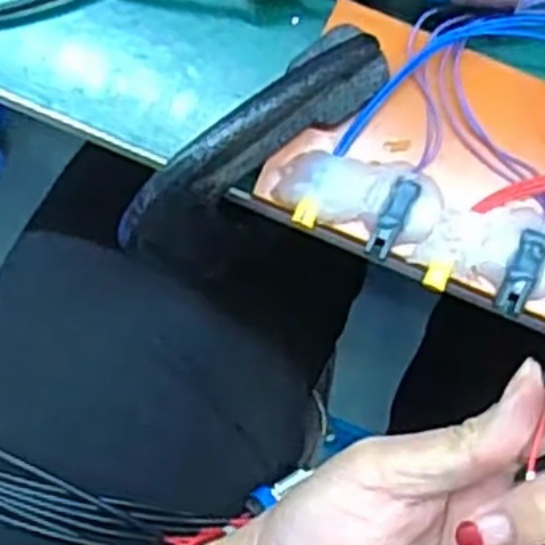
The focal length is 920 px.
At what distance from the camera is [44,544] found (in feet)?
1.351

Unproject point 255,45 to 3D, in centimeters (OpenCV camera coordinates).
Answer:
(-0.5, -7.5, 31.3)

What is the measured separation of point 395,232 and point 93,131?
0.108 meters

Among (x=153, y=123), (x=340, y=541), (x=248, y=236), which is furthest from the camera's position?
(x=248, y=236)

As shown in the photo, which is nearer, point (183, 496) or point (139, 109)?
point (139, 109)

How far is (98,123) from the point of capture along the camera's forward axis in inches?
12.39

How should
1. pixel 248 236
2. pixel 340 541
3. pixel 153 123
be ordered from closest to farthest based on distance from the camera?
pixel 340 541, pixel 153 123, pixel 248 236

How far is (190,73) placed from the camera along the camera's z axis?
0.312 metres

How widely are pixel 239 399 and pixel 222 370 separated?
0.019 m

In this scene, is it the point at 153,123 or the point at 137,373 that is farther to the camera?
the point at 137,373

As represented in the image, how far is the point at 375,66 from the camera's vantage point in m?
0.290

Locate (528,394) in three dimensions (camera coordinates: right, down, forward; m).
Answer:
(0.076, 0.036, 0.267)

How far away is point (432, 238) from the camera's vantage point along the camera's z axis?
0.282 m

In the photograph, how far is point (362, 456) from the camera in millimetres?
288

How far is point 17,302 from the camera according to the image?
44.4 cm

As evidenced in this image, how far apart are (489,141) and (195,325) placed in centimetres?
18.8

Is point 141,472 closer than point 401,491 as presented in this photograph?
No

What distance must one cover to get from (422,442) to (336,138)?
99 mm

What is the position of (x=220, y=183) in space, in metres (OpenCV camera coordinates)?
(-0.016, -0.028, 0.291)

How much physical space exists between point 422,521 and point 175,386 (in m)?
0.173

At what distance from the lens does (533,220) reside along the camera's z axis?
283 mm

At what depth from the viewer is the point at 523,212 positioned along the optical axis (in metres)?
0.284
